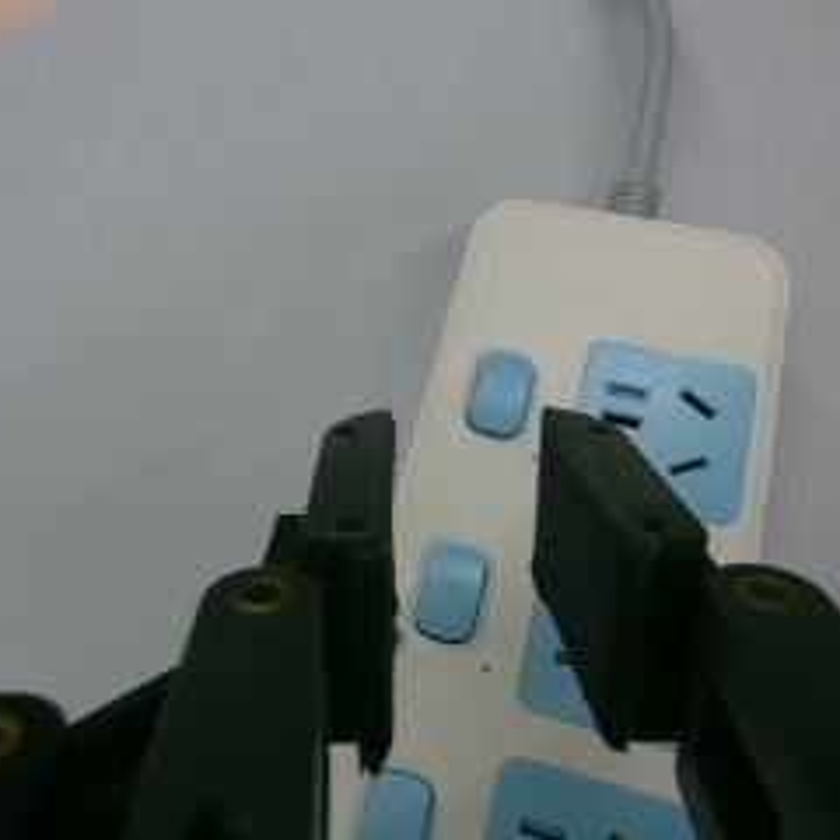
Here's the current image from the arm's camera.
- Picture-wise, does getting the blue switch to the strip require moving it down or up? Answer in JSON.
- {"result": "up"}
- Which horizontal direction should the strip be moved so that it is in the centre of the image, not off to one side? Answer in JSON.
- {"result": "left"}
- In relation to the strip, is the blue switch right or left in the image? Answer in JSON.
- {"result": "left"}
